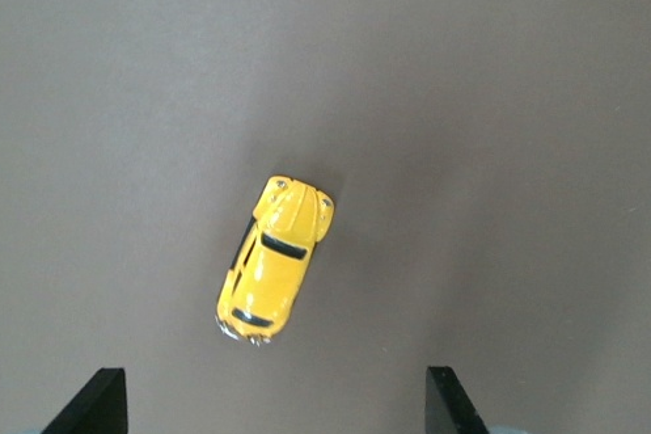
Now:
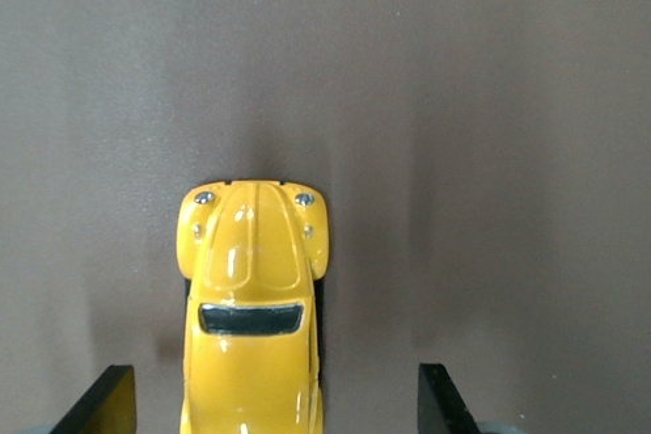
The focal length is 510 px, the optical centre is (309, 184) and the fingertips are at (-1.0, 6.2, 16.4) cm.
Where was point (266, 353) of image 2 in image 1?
[284, 264]
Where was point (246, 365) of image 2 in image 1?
[273, 266]
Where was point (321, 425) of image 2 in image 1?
[289, 309]
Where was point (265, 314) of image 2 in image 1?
[290, 247]
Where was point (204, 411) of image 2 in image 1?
[245, 278]
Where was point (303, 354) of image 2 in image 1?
[299, 271]
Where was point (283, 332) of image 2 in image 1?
[295, 258]
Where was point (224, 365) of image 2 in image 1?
[263, 262]
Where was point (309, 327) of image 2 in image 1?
[306, 261]
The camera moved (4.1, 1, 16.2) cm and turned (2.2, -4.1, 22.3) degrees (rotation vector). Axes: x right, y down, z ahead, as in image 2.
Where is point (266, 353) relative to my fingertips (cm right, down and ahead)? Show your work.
Same point in image 1: (284, 264)
Lens distortion: small
Corrected for the turn = (284, 264) rotated by (-2.2, 4.1, -22.3) degrees = (356, 280)
Shift in x = 356 - 266 = 90 px
Pixels from centre = 356 - 309 = 47 px
Depth = (focal length * move right - pixels from centre * move ahead) / shift = (510 * 4.1 - 47 * 16.2) / 90 = (2091 - 761.4) / 90 = 1329.6 / 90 = 14.8 cm
Right of the camera = (x - centre x) * depth / focal length = (266 - 309) * 14.8 / 510 = -1.2 cm
Down from the camera = (y - centre y) * depth / focal length = (353 - 184) * 14.8 / 510 = 4.9 cm
From the fingertips = (right, down, depth) - fingertips = (-1.2, 4.9, 14.8) - (-1.0, 6.2, 16.4) = (-0.2, -1.3, -1.6) cm
Would the fingertips close on that exact spot? maybe
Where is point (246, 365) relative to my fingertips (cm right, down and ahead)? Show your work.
Same point in image 1: (273, 266)
Lens distortion: small
Corrected for the turn = (273, 266) rotated by (-2.2, 4.1, -22.3) degrees = (346, 286)
Shift in x = 346 - 246 = 100 px
Pixels from centre = 346 - 309 = 37 px
Depth = (focal length * move right - pixels from centre * move ahead) / shift = (510 * 4.1 - 37 * 16.2) / 100 = (2091 - 599.4) / 100 = 1491.6 / 100 = 14.9 cm
Right of the camera = (x - centre x) * depth / focal length = (246 - 309) * 14.9 / 510 = -1.8 cm
Down from the camera = (y - centre y) * depth / focal length = (365 - 184) * 14.9 / 510 = 5.3 cm
From the fingertips = (right, down, depth) - fingertips = (-1.8, 5.3, 14.9) - (-1.0, 6.2, 16.4) = (-0.8, -0.9, -1.5) cm
Would the fingertips close on that exact spot? maybe
